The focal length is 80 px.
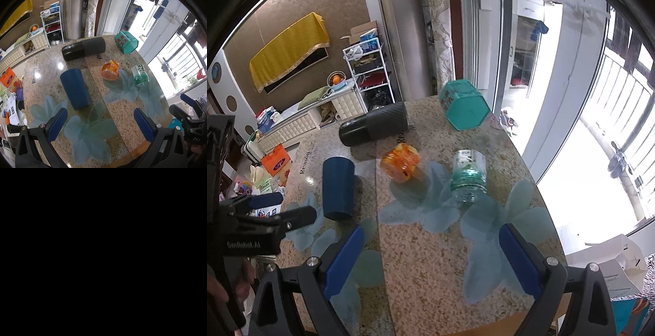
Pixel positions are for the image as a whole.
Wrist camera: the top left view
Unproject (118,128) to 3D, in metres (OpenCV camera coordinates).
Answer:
(0.060, 0.149, 0.249)

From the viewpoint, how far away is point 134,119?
269 mm

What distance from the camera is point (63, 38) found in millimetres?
1287

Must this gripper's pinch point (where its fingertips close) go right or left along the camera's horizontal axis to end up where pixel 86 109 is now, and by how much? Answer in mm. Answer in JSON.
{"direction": "left", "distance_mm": 51}

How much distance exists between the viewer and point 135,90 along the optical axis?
0.319 meters

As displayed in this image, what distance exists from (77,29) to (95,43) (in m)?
1.355

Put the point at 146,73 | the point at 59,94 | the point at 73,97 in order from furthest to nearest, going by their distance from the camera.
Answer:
1. the point at 146,73
2. the point at 59,94
3. the point at 73,97

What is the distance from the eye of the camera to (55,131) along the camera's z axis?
68mm

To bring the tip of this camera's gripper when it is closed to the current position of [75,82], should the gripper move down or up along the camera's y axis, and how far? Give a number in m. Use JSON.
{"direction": "up", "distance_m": 0.043}

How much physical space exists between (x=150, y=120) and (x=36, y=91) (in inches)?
14.31

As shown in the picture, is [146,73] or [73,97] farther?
[146,73]

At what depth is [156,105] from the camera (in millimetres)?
311

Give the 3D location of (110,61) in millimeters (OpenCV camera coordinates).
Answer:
(31, -89, 276)

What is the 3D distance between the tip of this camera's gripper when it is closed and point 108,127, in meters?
0.159

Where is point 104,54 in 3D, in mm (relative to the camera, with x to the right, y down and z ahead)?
(11, -150, 363)

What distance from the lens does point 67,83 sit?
21.2cm

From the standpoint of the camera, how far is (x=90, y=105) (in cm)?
26.4

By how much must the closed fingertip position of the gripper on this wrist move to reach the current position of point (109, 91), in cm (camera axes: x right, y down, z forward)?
(3.1, -1.2, 16.6)

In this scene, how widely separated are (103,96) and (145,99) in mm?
189

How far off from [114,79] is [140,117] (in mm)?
211

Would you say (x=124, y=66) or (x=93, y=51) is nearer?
(x=93, y=51)

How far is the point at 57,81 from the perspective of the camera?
274 mm

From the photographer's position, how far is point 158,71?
1.531 metres

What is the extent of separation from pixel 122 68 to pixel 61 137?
0.374 meters

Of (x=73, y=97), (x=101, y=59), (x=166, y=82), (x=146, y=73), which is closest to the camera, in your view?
(x=73, y=97)

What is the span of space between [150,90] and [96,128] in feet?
0.976

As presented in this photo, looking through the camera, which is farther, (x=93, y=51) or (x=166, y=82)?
(x=166, y=82)
